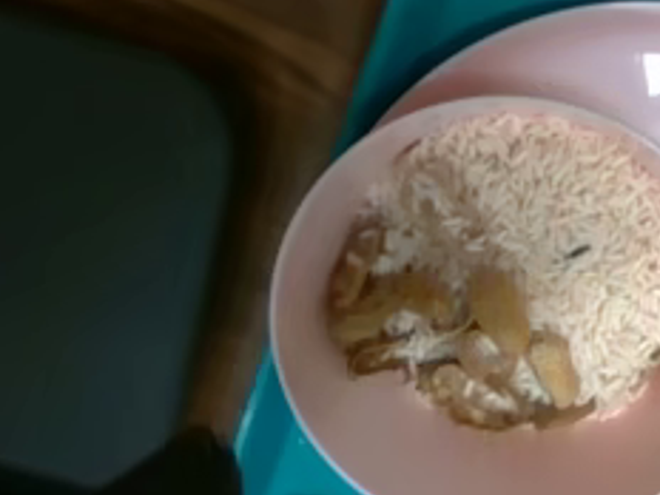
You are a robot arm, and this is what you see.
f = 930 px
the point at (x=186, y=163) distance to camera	0.286 m
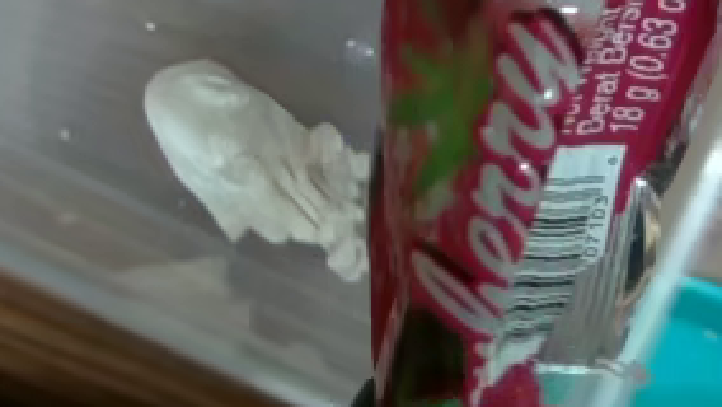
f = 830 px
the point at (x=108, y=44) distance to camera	0.298 m
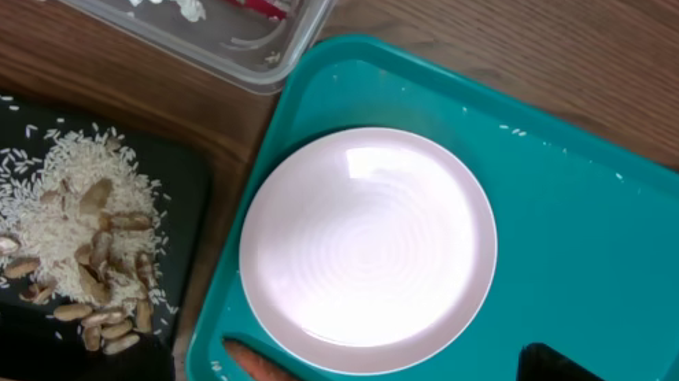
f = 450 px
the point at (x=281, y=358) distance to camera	0.350 m
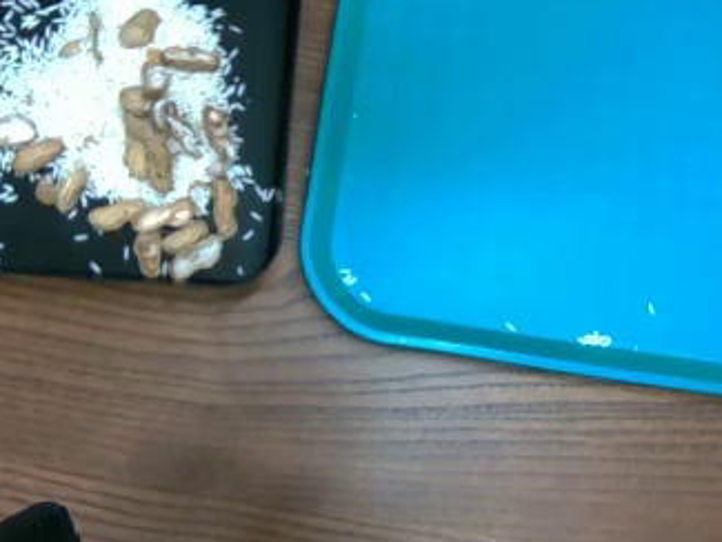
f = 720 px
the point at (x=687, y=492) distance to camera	0.343 m
